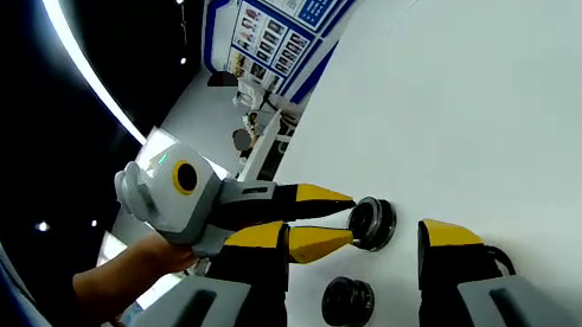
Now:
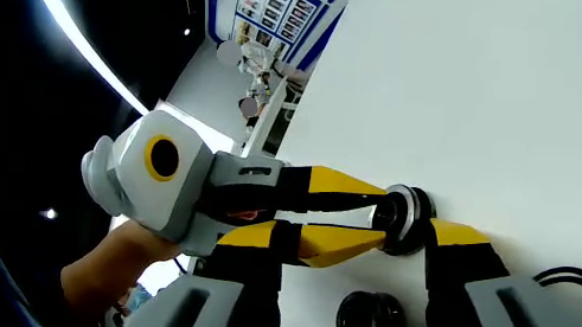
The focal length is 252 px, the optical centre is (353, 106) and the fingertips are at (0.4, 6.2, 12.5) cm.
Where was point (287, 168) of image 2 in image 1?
[280, 187]
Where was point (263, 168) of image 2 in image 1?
[261, 188]
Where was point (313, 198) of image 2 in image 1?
[299, 207]
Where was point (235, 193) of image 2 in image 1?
[239, 208]
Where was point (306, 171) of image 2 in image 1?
[294, 187]
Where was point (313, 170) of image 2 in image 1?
[299, 187]
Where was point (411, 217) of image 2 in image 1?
[375, 221]
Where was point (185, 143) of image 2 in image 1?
[202, 168]
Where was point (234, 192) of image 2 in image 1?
[238, 207]
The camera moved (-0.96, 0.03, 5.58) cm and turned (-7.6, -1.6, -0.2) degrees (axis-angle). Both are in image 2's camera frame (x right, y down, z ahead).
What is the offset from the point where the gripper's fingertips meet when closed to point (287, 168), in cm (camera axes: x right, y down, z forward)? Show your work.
Match in image 1: (280, 187)
Lens distortion: too large to triangulate
Estimated depth ≈ 16.2 cm
Right of the camera ≈ -4.5 cm
Down from the camera ≈ 4.2 cm
From the fingertips = (right, down, depth) − fingertips = (-4.5, 4.2, 16.2) − (0.4, 6.2, 12.5) = (-4.9, -2.0, 3.7) cm
Between the fingers? no
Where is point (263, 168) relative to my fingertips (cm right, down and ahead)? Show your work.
Match in image 1: (261, 188)
Lens distortion: too large to triangulate
Estimated depth ≈ 16.2 cm
Right of the camera ≈ -6.2 cm
Down from the camera ≈ 4.3 cm
From the fingertips = (right, down, depth) − fingertips = (-6.2, 4.3, 16.2) − (0.4, 6.2, 12.5) = (-6.6, -1.9, 3.7) cm
Between the fingers? no
